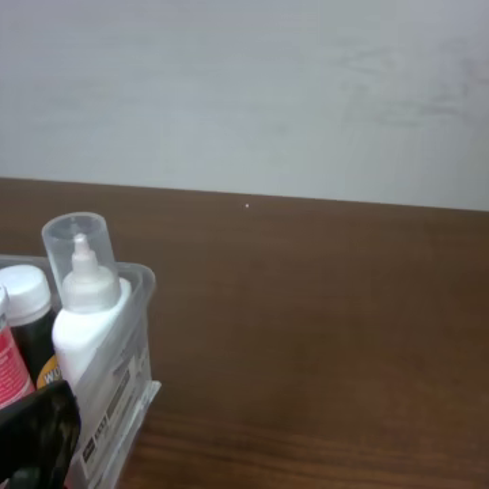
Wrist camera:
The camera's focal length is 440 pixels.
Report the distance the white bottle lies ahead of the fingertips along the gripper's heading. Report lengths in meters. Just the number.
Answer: 0.124
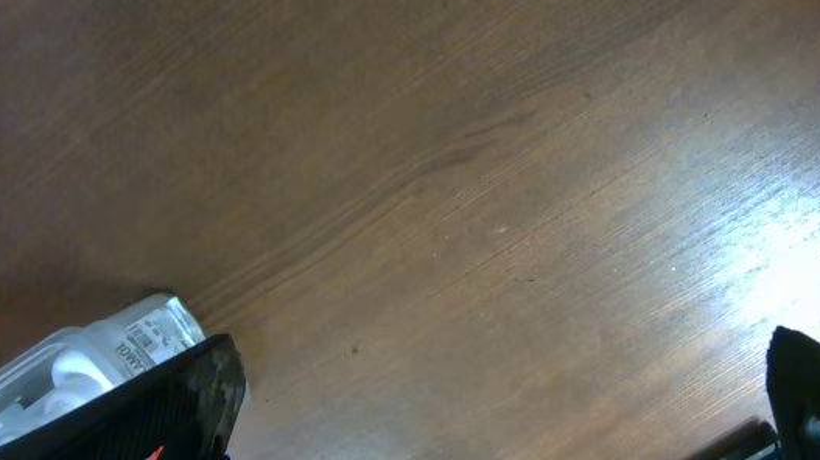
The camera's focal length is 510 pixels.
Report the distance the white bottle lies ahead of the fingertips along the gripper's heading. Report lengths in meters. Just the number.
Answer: 0.157
